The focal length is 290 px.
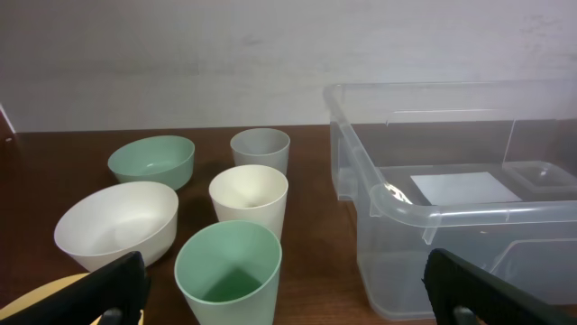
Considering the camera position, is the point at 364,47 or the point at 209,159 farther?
the point at 364,47

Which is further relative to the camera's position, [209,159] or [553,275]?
[209,159]

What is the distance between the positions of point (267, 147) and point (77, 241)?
0.789 ft

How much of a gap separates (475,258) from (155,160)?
1.489ft

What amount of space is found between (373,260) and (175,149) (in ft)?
1.23

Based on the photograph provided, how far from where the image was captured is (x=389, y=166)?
1.510 feet

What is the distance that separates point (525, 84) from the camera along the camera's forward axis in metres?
0.40

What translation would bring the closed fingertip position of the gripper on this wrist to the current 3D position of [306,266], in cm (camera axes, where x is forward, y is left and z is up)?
(21.4, -1.8, -7.6)

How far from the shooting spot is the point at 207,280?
24.8 centimetres

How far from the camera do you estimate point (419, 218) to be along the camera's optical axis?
17.0cm

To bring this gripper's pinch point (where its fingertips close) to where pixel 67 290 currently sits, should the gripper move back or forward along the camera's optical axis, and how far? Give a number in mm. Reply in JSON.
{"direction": "back", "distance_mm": 27}

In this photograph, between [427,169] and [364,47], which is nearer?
[427,169]

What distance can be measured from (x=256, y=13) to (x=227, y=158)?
261 millimetres

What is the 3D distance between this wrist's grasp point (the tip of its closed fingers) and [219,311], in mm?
114

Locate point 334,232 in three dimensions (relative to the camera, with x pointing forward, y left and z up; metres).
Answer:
(0.353, -0.055, -0.083)

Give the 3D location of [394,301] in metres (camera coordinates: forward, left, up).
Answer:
(0.238, -0.086, -0.113)

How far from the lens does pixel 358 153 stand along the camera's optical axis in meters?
0.23

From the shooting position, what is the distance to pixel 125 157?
1.464 feet

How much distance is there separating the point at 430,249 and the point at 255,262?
14.5 cm

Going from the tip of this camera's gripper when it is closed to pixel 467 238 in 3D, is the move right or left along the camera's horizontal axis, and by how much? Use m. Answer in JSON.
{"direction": "right", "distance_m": 0.116}

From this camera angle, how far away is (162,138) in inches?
19.05

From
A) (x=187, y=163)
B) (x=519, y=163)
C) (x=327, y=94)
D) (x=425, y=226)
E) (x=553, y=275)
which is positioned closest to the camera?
(x=425, y=226)

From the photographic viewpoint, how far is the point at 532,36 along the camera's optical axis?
54.8 cm

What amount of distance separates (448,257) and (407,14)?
1.819 ft

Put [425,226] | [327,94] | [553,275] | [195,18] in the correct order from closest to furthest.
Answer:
[425,226] < [553,275] < [327,94] < [195,18]

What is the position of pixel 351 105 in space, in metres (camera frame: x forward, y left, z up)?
(0.405, -0.085, 0.080)

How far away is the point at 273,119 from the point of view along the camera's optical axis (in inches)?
24.44
